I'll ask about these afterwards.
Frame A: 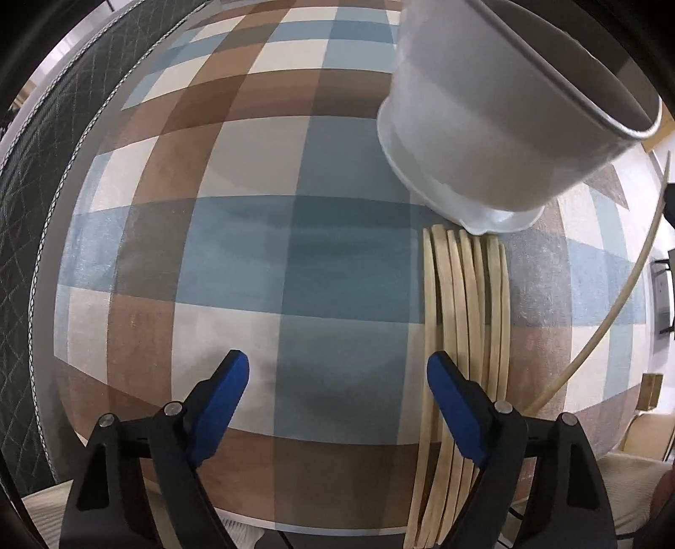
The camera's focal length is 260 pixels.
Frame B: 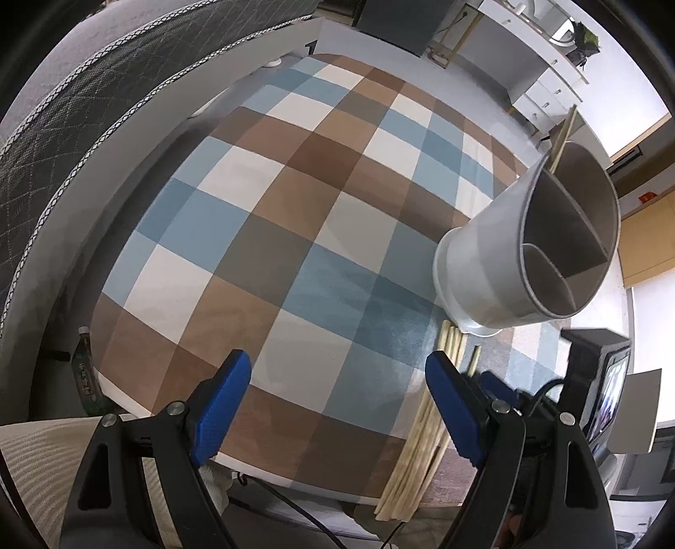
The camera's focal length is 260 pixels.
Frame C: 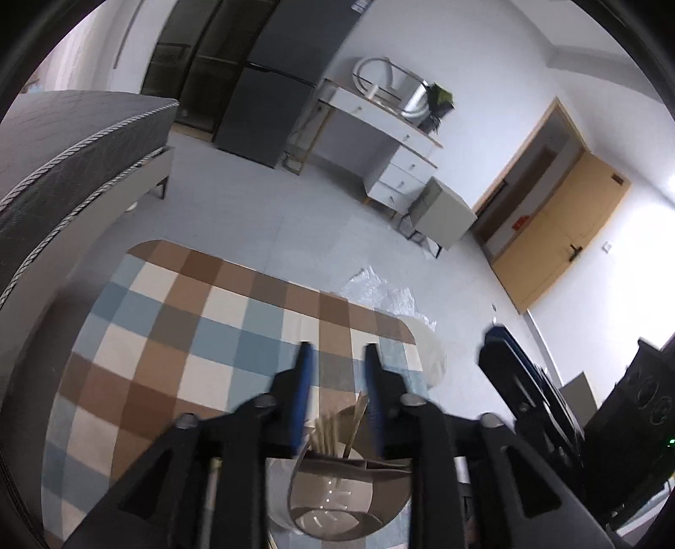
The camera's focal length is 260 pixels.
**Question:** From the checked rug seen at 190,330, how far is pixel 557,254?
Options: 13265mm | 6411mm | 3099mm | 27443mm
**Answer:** 3099mm

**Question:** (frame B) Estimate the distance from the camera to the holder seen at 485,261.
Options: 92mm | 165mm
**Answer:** 165mm

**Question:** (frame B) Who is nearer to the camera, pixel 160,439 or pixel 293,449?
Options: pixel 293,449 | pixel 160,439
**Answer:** pixel 160,439

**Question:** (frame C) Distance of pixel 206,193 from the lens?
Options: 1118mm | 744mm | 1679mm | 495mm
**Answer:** 1118mm

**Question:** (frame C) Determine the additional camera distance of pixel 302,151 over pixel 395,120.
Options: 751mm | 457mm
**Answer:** 457mm

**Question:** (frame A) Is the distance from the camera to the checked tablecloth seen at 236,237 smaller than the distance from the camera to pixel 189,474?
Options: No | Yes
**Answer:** No

